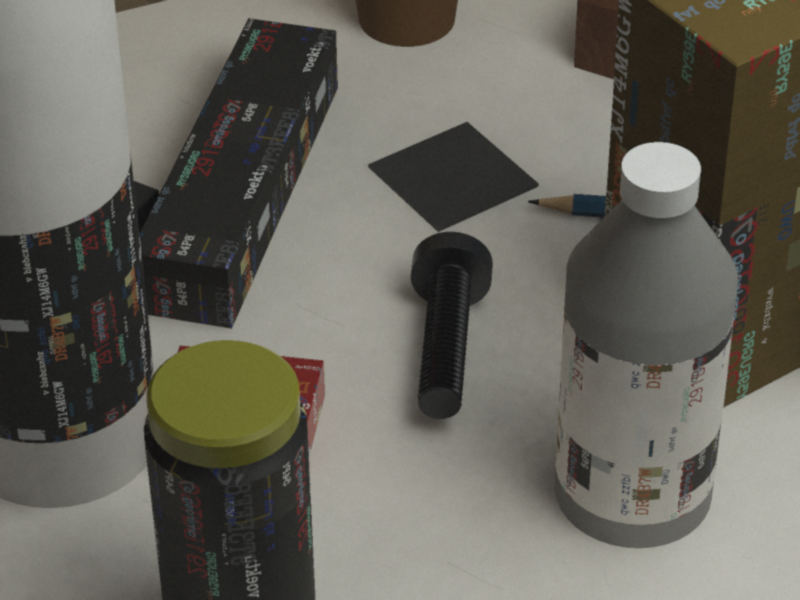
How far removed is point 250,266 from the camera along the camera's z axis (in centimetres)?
111.4

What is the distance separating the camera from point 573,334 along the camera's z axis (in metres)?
0.941

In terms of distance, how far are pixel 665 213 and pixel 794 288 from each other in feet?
0.520

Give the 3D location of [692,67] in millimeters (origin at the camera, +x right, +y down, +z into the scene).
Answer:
(118, -93, 946)

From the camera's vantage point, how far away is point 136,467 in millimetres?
1027

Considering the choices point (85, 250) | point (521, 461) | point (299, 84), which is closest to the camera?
point (85, 250)

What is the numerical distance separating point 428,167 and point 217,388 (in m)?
0.335

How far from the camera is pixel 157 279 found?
1.089 m

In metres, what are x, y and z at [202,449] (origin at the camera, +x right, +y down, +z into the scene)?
(-0.072, 0.054, 0.857)

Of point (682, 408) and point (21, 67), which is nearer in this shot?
point (21, 67)

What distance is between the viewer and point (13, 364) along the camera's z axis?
95.9 cm

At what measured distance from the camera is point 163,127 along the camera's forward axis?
1.213 metres

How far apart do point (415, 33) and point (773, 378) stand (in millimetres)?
305

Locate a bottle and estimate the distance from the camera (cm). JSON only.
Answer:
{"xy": [644, 359], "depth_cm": 92.3}

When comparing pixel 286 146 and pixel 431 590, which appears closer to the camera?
pixel 431 590

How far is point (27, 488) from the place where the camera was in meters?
1.009

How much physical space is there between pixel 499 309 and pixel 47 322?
9.83 inches

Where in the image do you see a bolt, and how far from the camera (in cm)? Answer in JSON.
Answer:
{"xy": [449, 297], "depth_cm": 107.4}

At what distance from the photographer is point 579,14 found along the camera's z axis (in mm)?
1226
